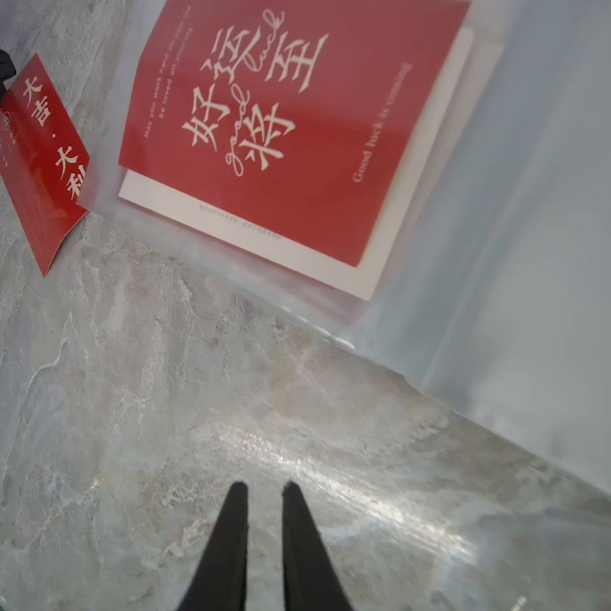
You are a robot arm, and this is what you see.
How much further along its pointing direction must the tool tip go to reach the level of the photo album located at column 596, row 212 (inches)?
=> 2.0
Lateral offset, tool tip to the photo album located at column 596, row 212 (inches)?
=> 4.2 to the right
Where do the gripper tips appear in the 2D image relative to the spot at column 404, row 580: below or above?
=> above
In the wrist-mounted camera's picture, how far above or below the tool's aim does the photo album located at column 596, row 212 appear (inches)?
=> 2.5 up
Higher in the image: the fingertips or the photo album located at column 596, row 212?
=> the photo album located at column 596, row 212
